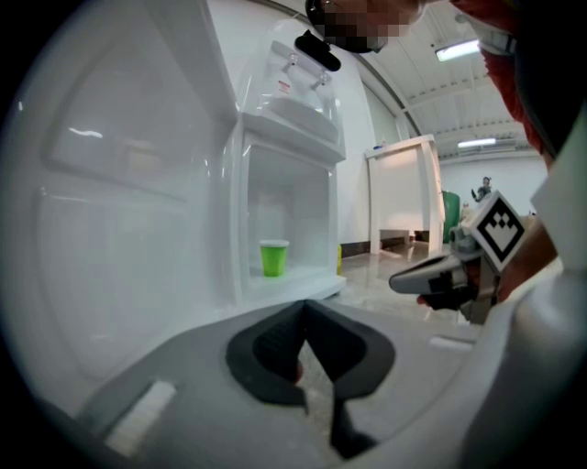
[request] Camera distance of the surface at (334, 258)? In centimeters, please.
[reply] about 39.0 centimeters
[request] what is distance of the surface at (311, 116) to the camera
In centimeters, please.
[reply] about 24.6 centimeters
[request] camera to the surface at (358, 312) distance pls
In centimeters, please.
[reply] about 8.0 centimeters
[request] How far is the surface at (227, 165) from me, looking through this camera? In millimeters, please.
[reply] about 181 millimeters
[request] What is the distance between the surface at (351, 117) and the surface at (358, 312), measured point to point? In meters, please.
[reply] about 1.388 meters
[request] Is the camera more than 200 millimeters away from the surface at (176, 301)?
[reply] no
